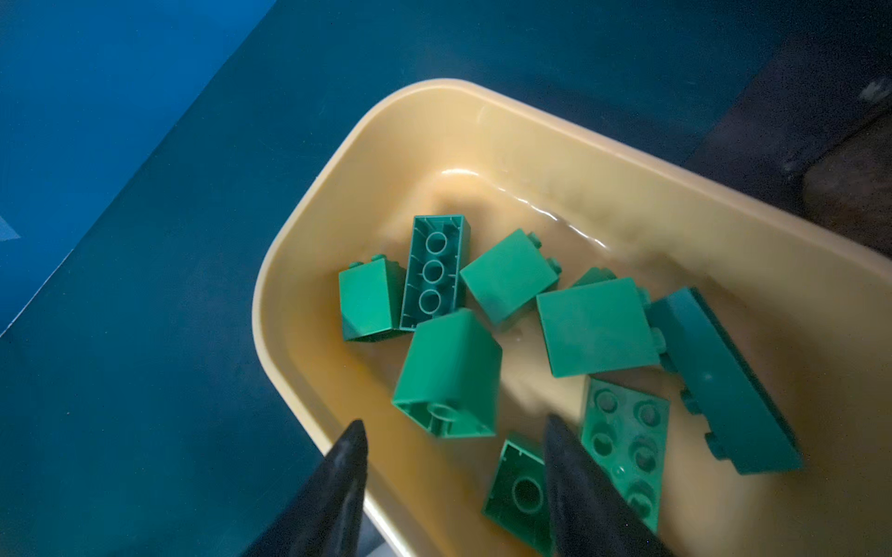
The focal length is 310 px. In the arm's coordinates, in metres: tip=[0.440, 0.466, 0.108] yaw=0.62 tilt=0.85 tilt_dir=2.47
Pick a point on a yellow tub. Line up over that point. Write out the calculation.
Yellow tub: pixel (270, 298)
Going straight down, the gripper lands at: (491, 406)
Error right in the image ~ -0.102 m
Error up in the image ~ 0.050 m
Image right, in the arm's axes = (cos(yaw), sin(yaw)) = (cos(0.62), sin(0.62)) = (0.814, 0.581)
Image up, in the arm's axes = (-sin(yaw), cos(yaw)) = (-0.581, 0.814)
Move = error right * image right + error up * image up = -0.102 * (0.814, 0.581) + 0.050 * (-0.581, 0.814) = (-0.112, -0.019) m
Target = tip + move = (0.440, 0.466) + (-0.112, -0.019) = (0.328, 0.447) m
Distance to move = sqrt((-0.112)**2 + (-0.019)**2) = 0.114 m
Already lined up (within 0.02 m)? 0.114 >= 0.02, so no
